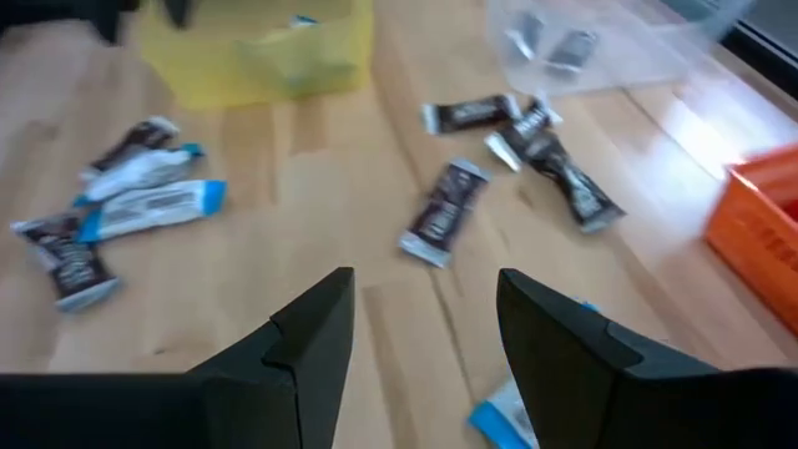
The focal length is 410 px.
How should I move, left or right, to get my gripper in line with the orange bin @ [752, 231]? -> right
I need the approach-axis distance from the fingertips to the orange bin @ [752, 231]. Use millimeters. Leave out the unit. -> 115
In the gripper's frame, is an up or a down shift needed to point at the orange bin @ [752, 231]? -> down
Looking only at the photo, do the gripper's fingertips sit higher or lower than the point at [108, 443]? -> higher
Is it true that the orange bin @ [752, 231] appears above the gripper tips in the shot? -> yes
